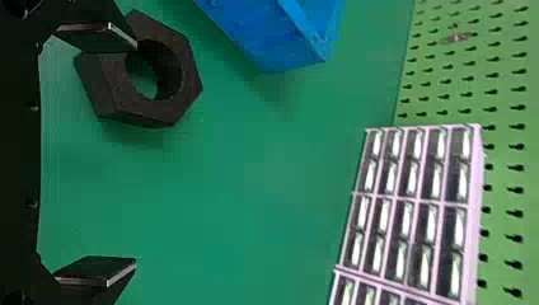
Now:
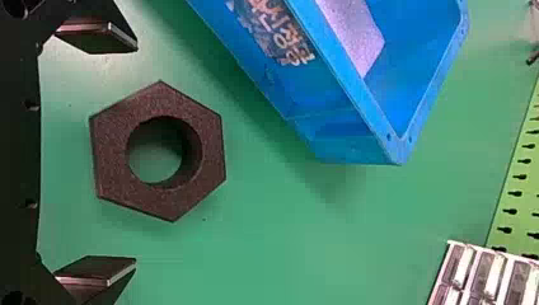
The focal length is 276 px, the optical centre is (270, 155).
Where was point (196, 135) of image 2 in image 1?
[173, 55]
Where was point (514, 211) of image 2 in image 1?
[407, 100]
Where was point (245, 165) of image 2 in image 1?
[208, 84]
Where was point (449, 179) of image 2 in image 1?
[361, 81]
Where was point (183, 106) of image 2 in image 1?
[159, 30]
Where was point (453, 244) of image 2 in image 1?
[369, 131]
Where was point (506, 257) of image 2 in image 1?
[403, 129]
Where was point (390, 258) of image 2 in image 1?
[327, 147]
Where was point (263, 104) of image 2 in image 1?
[210, 29]
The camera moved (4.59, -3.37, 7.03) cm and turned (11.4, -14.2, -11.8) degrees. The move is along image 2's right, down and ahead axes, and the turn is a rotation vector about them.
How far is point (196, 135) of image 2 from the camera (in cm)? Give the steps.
Same point in image 1: (173, 55)
Lens distortion: small
Without the rotation = (173, 55) rotated by (-11.4, 14.2, 11.8) degrees = (262, 107)
Disparity in x = 262 − 196 = 66 px
Pixels from centre = 262 − 270 = -8 px
Depth = (focal length × move right − pixels from centre × move ahead) / disparity = (276 × 4.59 − (-8) × 7.03) / 66 = (1266.84 − (-56.24)) / 66 = 1323.08 / 66 = 20.0 cm
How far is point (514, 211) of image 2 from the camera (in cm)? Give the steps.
Same point in image 1: (407, 100)
Lens distortion: small
Without the rotation = (407, 100) rotated by (-11.4, 14.2, 11.8) degrees = (508, 192)
Disparity in y = 192 − 211 = -19 px
Pixels from centre = 192 − 155 = 37 px
Depth = (focal length × move down − pixels from centre × move ahead) / disparity = (276 × (-3.37) − 37 × 7.03) / (-19) = (-930.12 − 260.11) / (-19) = -1190.23 / (-19) = 62.6 cm
